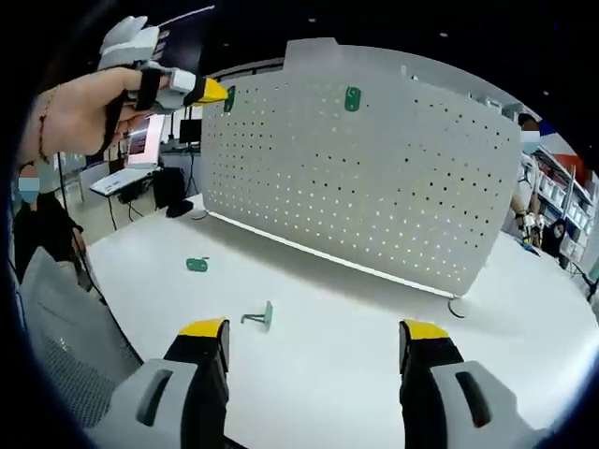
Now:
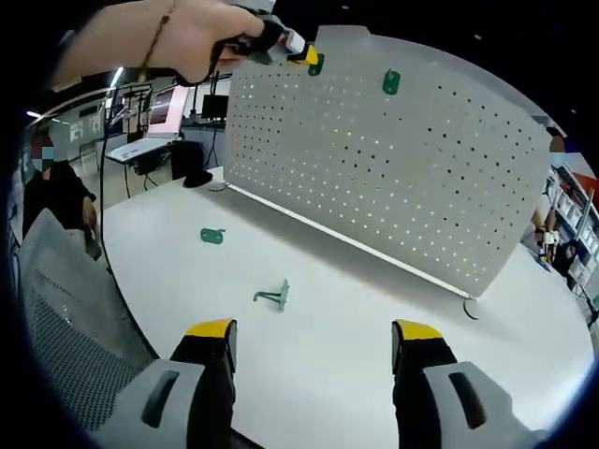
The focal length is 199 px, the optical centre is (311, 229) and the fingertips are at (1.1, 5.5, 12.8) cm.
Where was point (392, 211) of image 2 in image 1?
[366, 225]
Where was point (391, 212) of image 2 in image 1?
[365, 226]
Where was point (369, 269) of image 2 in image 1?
[348, 282]
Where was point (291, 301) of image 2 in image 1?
[276, 321]
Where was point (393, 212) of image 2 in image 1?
[367, 225]
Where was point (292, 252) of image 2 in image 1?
[273, 273]
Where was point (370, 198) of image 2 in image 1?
[343, 215]
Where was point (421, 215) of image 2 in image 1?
[395, 225]
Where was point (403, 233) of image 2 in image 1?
[379, 244]
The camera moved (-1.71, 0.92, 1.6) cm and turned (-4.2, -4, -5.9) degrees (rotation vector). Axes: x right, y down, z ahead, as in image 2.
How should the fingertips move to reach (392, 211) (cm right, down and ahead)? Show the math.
Match in image 1: (366, 225)
Lens distortion: too large to triangulate
Depth by eye ≈ 32.8 cm
Right of the camera ≈ 14.3 cm
Down from the camera ≈ -3.2 cm
Offset = (right, down, depth) - fingertips = (14.3, -3.2, 32.8) - (1.1, 5.5, 12.8) = (13.2, -8.7, 20.0) cm
Between the fingers? no
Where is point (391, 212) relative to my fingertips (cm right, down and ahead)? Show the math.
Match in image 1: (365, 226)
Lens distortion: too large to triangulate
Depth by eye ≈ 32.9 cm
Right of the camera ≈ 14.2 cm
Down from the camera ≈ -3.0 cm
Offset = (right, down, depth) - fingertips = (14.2, -3.0, 32.9) - (1.1, 5.5, 12.8) = (13.1, -8.5, 20.1) cm
Between the fingers? no
